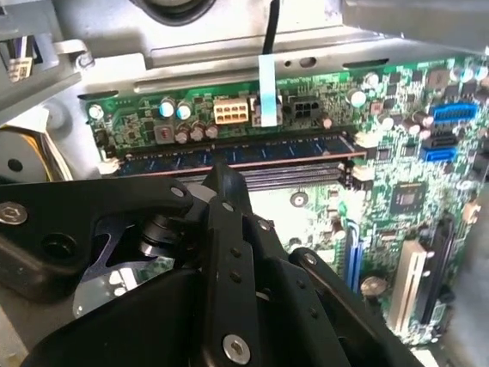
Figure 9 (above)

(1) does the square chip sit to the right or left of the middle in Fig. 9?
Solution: right
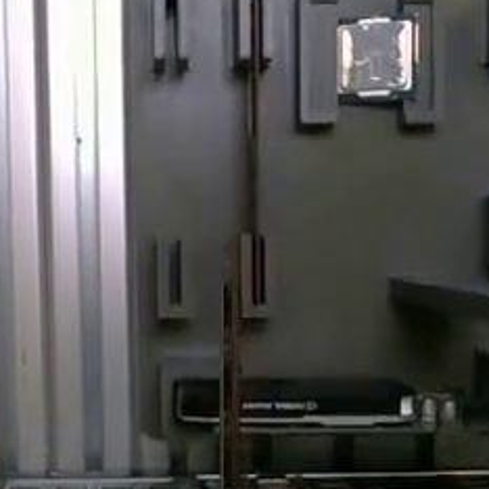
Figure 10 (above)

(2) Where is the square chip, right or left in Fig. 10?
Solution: right
